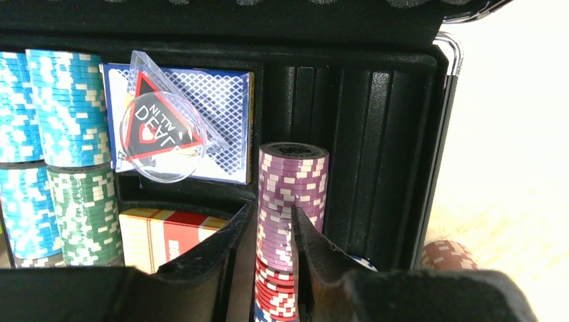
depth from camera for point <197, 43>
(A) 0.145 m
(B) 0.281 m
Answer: A
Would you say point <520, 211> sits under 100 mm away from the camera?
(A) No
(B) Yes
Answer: A
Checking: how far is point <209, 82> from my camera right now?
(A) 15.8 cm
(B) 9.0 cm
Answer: A
